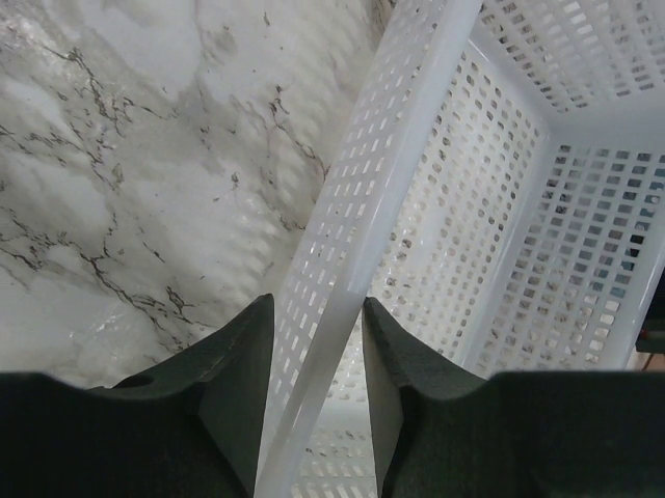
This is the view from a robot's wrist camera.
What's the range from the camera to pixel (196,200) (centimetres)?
About 20.5 centimeters
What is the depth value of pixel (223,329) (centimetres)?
About 10.9 centimeters
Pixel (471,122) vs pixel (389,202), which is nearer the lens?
Pixel (389,202)
